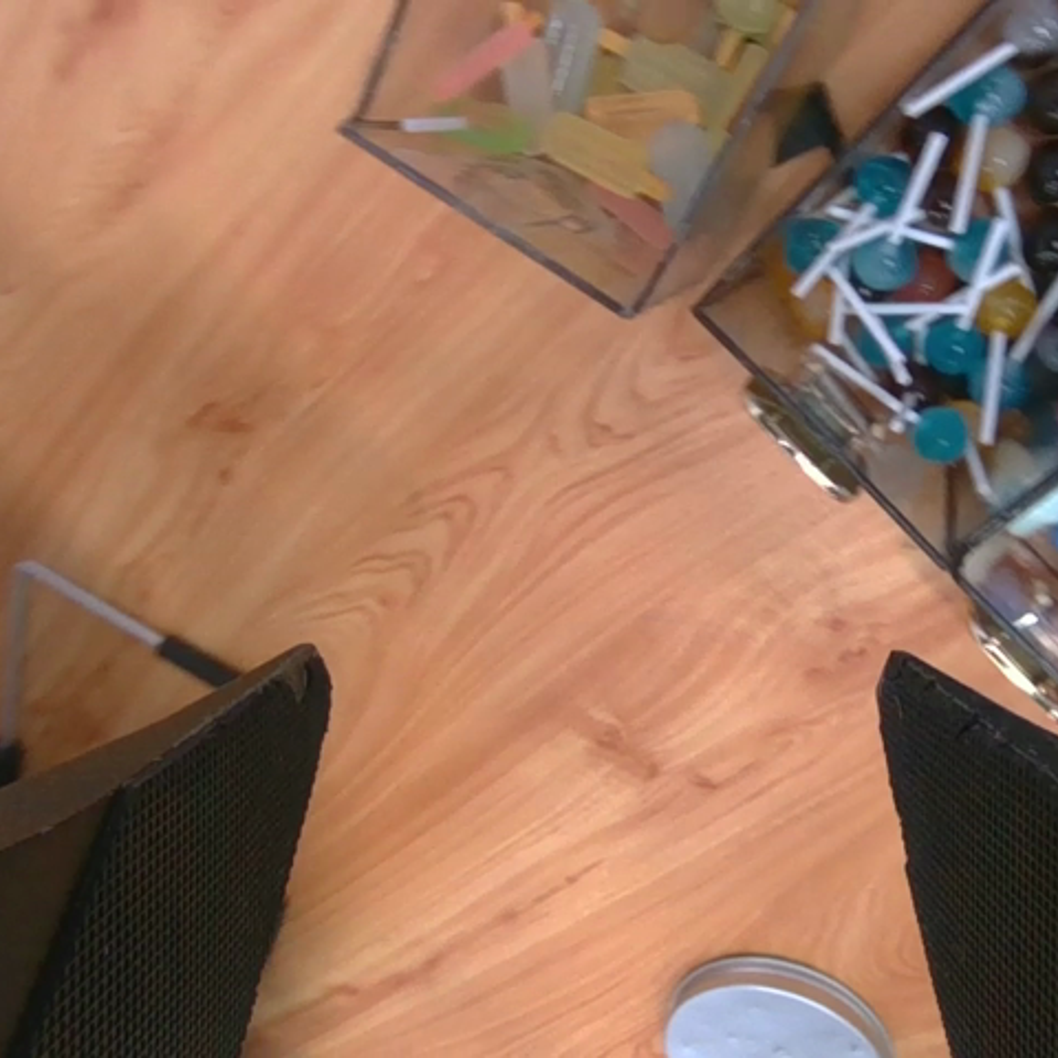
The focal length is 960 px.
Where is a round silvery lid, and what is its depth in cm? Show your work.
Pixel: (759, 1008)
Edge pixels: (673, 1007), (867, 1007)
Size in pixels = 867 - 673 = 194 px
True size ~ 7.1 cm
Distance = focal length * true size / size in pixels = 960 * 7.1 / 194 = 35.1 cm
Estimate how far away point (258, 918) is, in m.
0.118
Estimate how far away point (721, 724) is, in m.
0.318
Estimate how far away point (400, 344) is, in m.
0.301
